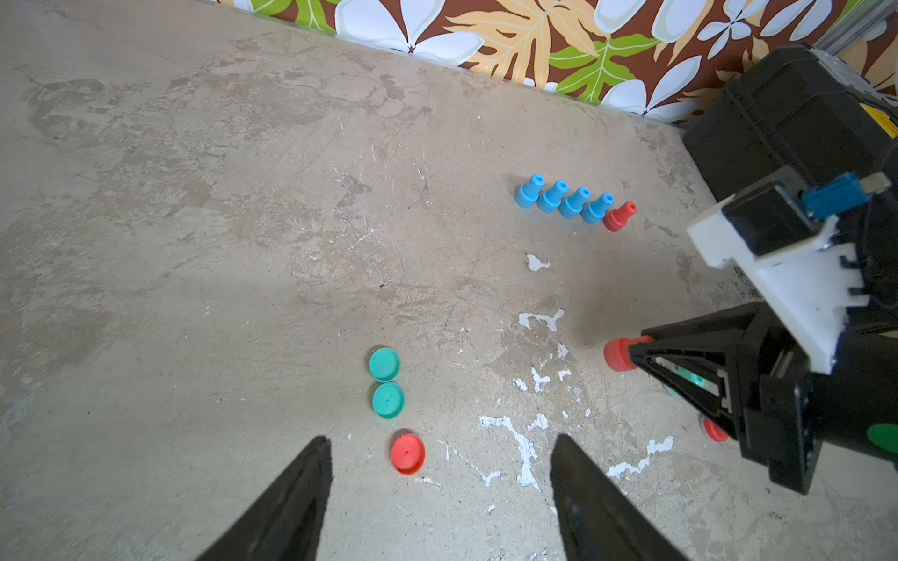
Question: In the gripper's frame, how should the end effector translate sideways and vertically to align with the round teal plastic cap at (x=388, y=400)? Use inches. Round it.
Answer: 2 in left; 4 in down.

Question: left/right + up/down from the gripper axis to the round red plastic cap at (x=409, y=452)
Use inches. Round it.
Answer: 1 in left; 5 in down.

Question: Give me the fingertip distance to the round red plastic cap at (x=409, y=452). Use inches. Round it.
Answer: 7 in.

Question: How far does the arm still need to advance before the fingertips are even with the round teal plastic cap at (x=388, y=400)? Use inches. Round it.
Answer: 5 in.

